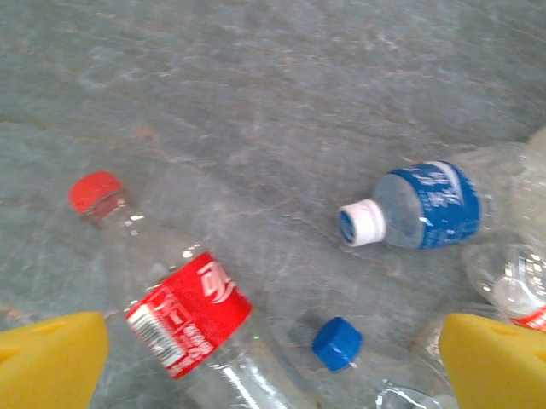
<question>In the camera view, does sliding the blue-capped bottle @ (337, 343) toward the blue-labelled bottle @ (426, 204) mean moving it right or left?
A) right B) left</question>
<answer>A</answer>
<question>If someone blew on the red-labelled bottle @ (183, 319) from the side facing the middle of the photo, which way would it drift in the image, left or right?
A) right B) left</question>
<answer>B</answer>
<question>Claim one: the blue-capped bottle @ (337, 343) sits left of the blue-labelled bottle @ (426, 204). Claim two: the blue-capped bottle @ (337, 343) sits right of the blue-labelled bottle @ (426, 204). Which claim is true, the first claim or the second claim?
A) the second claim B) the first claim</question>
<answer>B</answer>
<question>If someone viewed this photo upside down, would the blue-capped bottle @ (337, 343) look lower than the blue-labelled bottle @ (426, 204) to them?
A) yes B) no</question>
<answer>B</answer>
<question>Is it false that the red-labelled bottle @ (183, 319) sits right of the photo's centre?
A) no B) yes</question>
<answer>B</answer>
